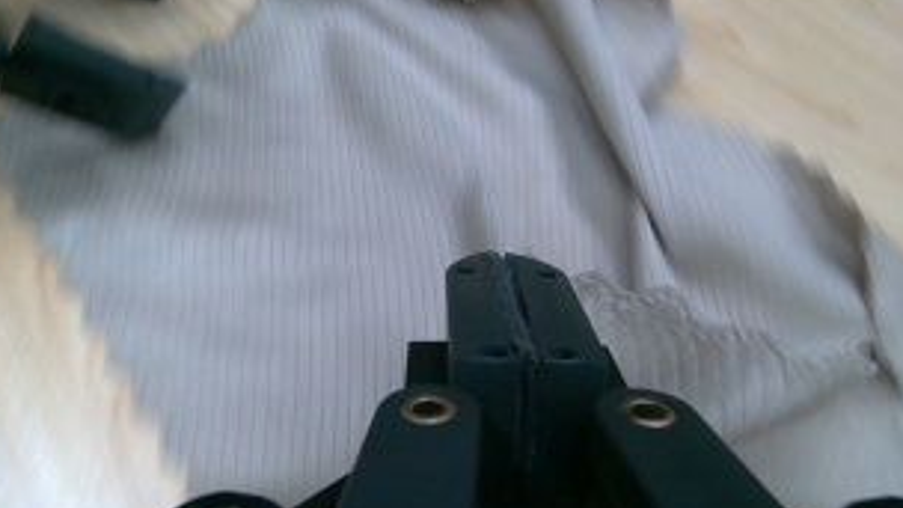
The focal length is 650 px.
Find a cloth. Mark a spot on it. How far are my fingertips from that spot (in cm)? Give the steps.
Where the fingertips would meet: pixel (498, 325), depth ≈ 11.2 cm
Cloth: pixel (423, 120), depth ≈ 19.9 cm
Ahead = object depth − fingertip depth = 19.9 − 11.2 = 8.7 cm
Right of the fingertips ≈ -1.6 cm
Down from the fingertips ≈ -5.8 cm
Total distance = √(ahead² + right² + down²) = √(8.7² + (-1.6)² + (-5.8)²) = 10.6 cm
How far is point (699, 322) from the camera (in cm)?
16.3
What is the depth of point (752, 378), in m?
0.154
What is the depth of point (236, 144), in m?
0.189
